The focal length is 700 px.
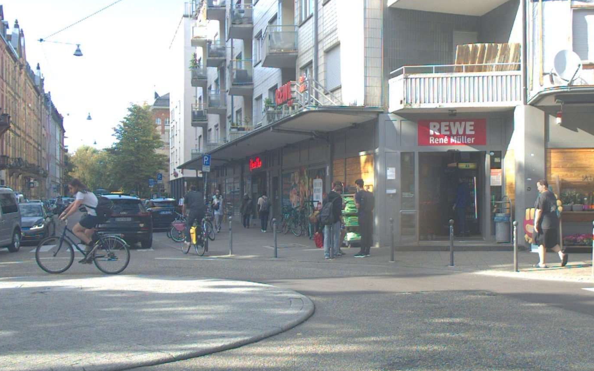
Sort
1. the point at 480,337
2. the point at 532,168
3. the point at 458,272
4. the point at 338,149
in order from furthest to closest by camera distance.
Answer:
1. the point at 338,149
2. the point at 532,168
3. the point at 458,272
4. the point at 480,337

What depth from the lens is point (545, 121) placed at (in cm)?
1726

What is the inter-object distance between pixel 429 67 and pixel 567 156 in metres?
4.07

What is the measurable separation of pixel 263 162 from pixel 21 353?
1049 inches

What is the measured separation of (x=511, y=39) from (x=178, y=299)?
41.4ft

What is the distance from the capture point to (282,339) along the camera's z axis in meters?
7.12

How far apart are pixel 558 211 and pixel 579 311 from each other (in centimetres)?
550

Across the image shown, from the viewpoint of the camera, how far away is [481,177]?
70.3ft

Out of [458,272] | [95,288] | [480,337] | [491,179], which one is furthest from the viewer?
[491,179]

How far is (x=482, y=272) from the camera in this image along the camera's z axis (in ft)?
44.6

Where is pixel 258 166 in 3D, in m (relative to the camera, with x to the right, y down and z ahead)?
(-1.87, -0.87, 33.98)

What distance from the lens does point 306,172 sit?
26.2m

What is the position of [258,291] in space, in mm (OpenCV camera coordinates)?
(-561, 1475, 10267)

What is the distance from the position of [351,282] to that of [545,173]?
302 inches

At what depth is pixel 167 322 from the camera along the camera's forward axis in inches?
304

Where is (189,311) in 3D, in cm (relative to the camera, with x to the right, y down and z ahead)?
(-127, 142, 835)

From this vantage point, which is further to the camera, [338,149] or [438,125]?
[338,149]

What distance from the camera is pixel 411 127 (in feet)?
61.9

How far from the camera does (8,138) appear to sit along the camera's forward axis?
70334mm

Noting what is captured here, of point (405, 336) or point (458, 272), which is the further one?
point (458, 272)

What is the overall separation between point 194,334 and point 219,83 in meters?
37.1

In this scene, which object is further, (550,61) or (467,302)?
(550,61)

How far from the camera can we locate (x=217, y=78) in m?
44.9
